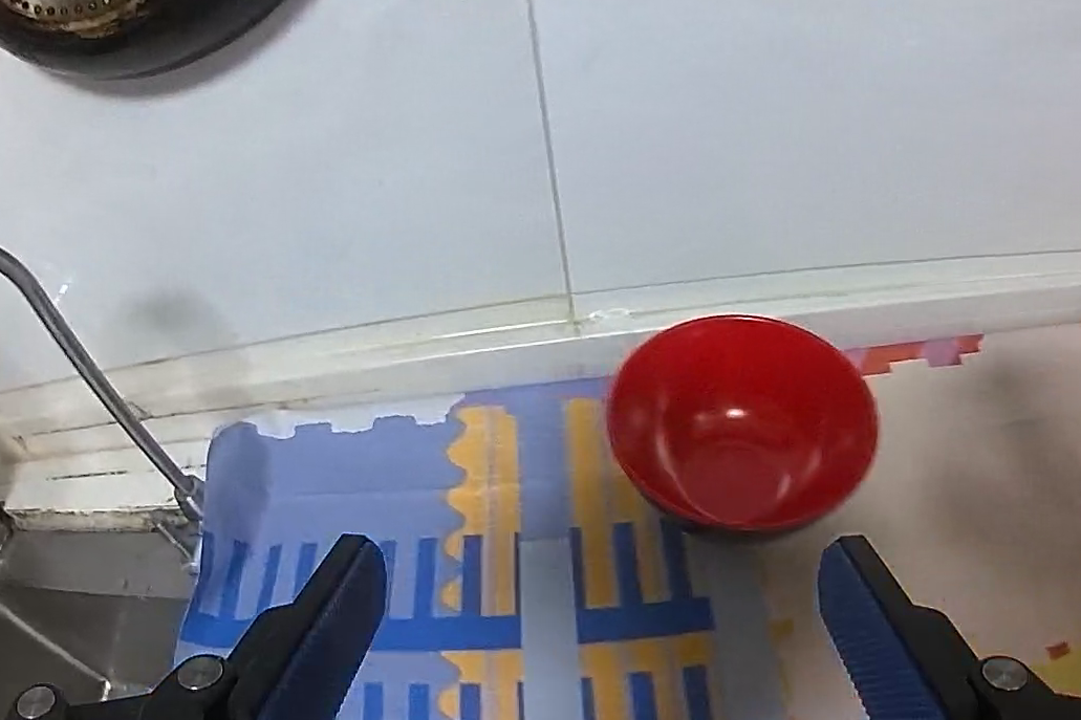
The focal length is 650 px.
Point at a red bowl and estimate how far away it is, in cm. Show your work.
Position in the image: (743, 433)
Endpoints: (605, 418), (879, 430)
Size in the image = sqrt((879 - 605)^2 + (430 - 418)^2) = 274 px
Real size ≈ 12.2 cm
Distance = focal length * real size / size in the image = 650 * 12.2 / 274 = 28.9 cm
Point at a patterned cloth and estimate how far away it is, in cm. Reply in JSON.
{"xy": [505, 499], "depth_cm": 32.6}
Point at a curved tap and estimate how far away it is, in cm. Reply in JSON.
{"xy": [50, 314], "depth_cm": 19.8}
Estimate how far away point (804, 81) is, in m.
0.265
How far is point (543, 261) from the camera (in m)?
0.328
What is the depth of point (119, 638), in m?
0.284
